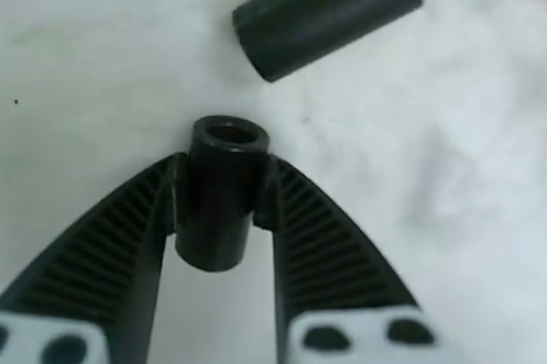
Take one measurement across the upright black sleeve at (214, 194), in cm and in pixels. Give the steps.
True span ~ 4.3 cm
Opposite edges: (191, 265), (240, 119)
Apparent span = sqrt((240 - 191)**2 + (265 - 119)**2) = 154 px
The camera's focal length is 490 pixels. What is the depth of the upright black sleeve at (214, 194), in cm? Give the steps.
Distance = focal length * true span / apparent span = 490 * 4.3 / 154 = 13.7 cm
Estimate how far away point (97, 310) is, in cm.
8.6
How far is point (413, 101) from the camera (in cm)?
13.0
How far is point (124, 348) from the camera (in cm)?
8.4
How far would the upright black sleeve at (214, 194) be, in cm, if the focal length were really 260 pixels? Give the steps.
Distance = focal length * true span / apparent span = 260 * 4.3 / 154 = 7.3 cm
